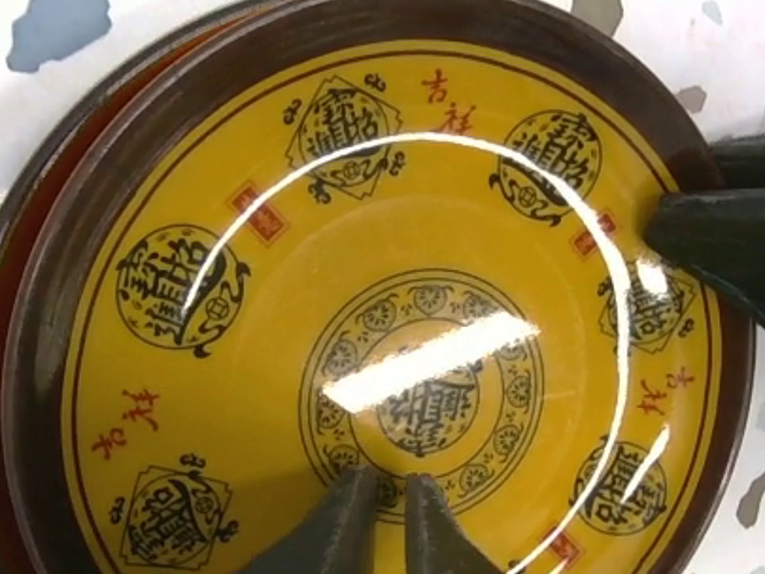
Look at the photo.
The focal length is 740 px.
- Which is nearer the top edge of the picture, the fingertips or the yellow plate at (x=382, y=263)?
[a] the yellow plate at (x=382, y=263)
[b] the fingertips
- a
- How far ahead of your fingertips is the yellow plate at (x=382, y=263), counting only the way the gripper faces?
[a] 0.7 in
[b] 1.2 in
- b
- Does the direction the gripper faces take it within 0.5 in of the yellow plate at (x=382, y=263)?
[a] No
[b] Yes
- a
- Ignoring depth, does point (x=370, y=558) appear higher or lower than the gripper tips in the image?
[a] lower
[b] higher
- a
